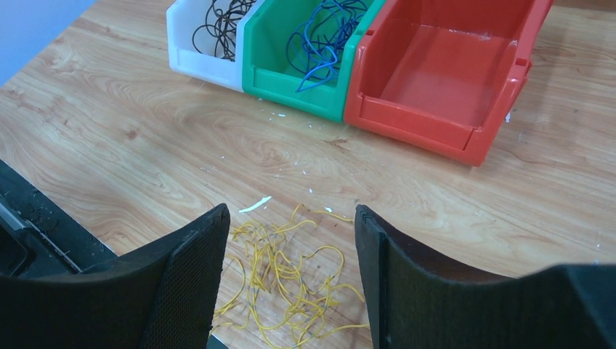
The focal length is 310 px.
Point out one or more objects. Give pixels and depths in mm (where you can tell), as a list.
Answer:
- yellow cable [290, 283]
- empty red bin [428, 127]: 250 mm

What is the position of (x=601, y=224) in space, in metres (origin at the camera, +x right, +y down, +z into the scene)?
(0.214, 0.037, 0.224)

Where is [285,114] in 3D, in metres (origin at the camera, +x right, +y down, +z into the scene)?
(-0.022, -0.064, 0.345)

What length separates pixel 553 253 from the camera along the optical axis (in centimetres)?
22.2

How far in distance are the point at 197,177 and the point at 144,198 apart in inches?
2.51

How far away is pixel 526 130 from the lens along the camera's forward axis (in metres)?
0.27

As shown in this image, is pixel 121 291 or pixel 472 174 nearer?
pixel 121 291

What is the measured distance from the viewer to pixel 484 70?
0.31 metres

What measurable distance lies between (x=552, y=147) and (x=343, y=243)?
0.19m

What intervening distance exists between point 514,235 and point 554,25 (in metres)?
0.23

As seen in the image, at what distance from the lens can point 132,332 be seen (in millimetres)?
66

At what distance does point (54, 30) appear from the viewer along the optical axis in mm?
582

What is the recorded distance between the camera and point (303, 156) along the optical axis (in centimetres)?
31.4

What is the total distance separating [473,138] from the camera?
0.23 m

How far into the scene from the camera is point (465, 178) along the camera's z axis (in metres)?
0.26

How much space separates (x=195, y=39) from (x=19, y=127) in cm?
31.2

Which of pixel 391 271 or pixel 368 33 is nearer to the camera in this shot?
pixel 391 271

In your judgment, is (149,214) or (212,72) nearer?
(149,214)
